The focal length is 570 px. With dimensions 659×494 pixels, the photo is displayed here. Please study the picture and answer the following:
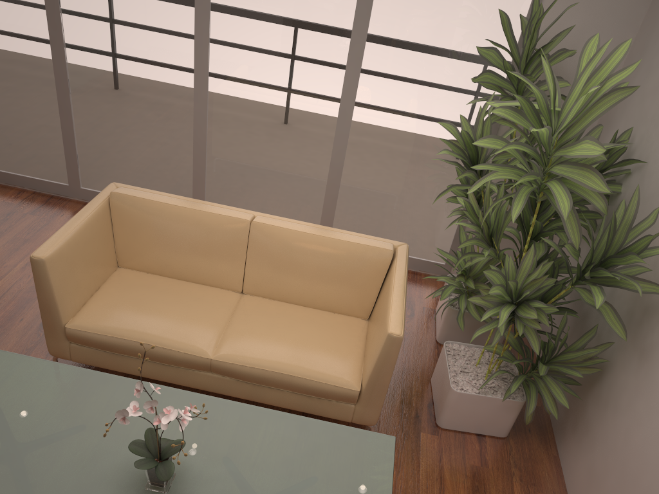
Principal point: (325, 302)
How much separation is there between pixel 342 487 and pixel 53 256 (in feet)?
5.67

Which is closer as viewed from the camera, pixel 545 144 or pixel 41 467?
pixel 41 467

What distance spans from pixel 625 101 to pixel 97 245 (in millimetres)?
3127

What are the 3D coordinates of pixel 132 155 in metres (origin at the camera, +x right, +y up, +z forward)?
(-1.46, 1.12, 4.31)

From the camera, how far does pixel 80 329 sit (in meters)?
2.87

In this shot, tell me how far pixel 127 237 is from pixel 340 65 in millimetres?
1767

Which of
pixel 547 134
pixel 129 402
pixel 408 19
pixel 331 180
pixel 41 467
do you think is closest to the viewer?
pixel 41 467

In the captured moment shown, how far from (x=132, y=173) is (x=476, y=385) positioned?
302 centimetres

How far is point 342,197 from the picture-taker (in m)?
4.26

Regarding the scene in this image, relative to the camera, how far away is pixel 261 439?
7.50 feet

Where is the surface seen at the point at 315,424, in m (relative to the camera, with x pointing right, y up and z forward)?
(-0.04, -0.52, 2.39)

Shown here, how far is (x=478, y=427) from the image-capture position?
3.20 meters

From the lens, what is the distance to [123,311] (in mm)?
2984

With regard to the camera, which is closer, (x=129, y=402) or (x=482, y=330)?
(x=129, y=402)

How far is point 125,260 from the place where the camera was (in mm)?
3305

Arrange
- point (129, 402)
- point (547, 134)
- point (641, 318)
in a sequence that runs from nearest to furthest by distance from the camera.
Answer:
point (547, 134) → point (129, 402) → point (641, 318)

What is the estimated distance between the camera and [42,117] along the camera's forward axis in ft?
13.9

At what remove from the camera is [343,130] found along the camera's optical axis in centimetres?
395

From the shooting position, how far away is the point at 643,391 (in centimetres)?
249

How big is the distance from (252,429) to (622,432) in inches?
66.1

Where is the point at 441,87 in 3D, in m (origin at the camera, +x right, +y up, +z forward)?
(0.76, 1.40, 3.70)

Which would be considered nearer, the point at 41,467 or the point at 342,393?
the point at 41,467

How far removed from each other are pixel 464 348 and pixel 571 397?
2.10 ft
